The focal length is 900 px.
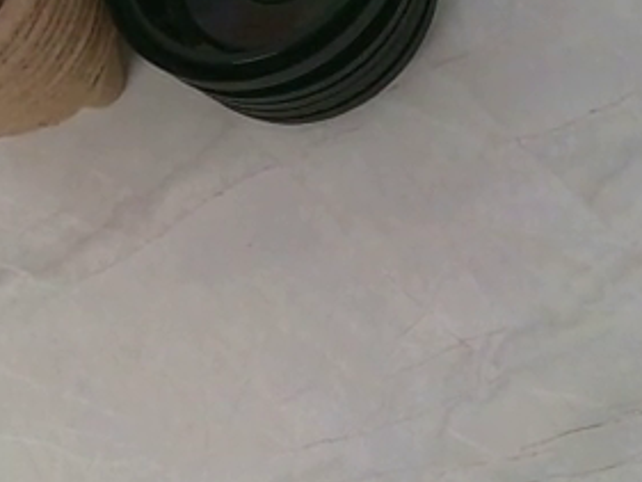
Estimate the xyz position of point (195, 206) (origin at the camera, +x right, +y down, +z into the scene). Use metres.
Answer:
(-0.043, -0.012, 0.305)

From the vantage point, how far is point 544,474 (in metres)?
0.26

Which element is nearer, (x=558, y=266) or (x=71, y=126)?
(x=558, y=266)

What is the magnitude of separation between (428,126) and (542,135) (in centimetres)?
3.5

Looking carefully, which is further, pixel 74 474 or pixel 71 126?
pixel 71 126

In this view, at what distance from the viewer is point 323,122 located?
0.30m

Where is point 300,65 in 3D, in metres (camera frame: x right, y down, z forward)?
(-0.006, -0.046, 0.232)

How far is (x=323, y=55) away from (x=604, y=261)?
0.10 metres

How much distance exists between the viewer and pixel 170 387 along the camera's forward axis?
29.6 centimetres

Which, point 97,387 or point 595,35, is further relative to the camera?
point 97,387

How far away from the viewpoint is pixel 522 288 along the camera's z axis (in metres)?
0.27

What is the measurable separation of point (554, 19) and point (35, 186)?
0.19 metres

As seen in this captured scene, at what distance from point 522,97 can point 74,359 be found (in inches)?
6.79

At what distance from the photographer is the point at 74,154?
323mm

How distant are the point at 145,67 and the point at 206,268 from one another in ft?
0.26

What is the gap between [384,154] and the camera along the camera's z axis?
0.29 meters

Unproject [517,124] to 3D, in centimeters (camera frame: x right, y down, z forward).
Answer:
(5.9, -3.6, 27.9)

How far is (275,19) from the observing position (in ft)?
0.82

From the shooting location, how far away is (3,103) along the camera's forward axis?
25.6 cm

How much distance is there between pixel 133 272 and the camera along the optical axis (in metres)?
0.31

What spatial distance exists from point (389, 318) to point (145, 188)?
9.8 cm

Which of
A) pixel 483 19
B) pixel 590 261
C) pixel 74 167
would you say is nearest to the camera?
pixel 590 261

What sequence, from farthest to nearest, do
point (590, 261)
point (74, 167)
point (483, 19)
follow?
point (74, 167)
point (483, 19)
point (590, 261)
